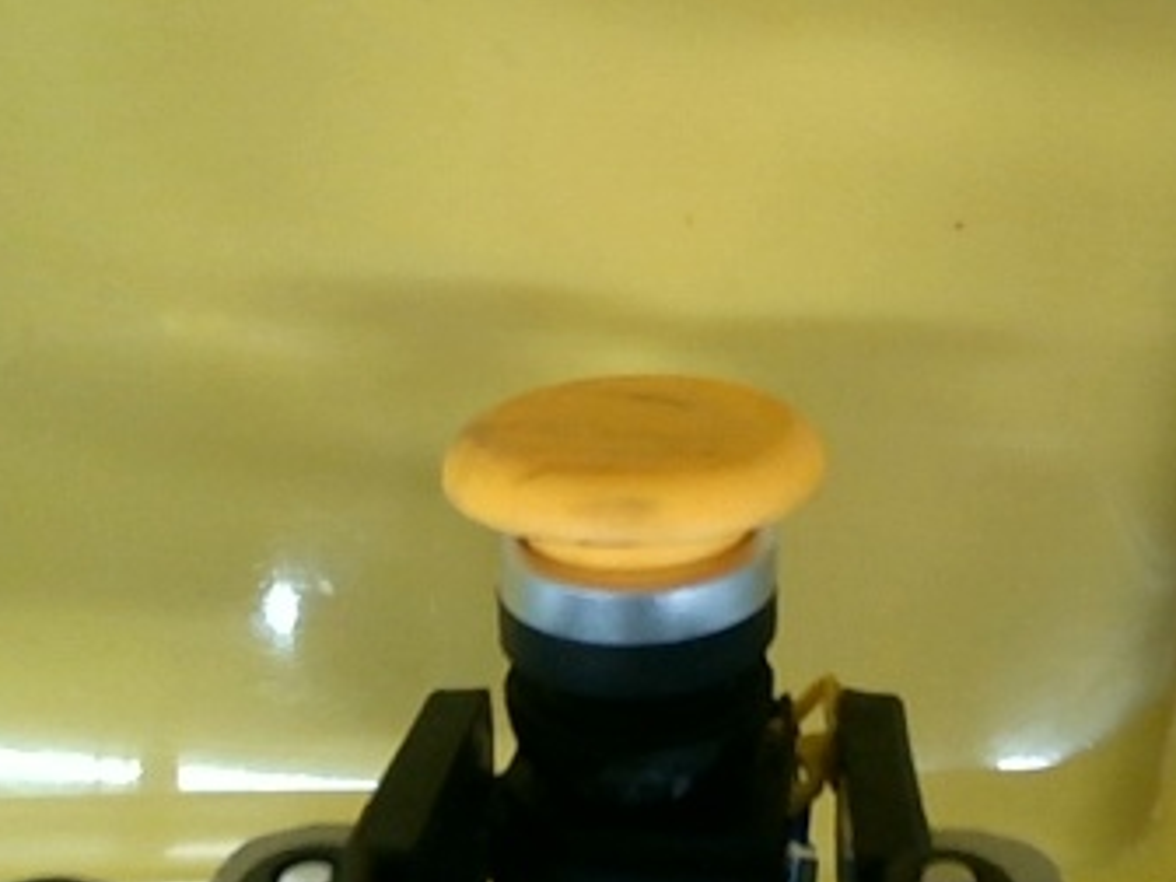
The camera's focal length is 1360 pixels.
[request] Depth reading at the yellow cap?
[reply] approximately 5.2 in
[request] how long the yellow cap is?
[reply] approximately 1.5 in
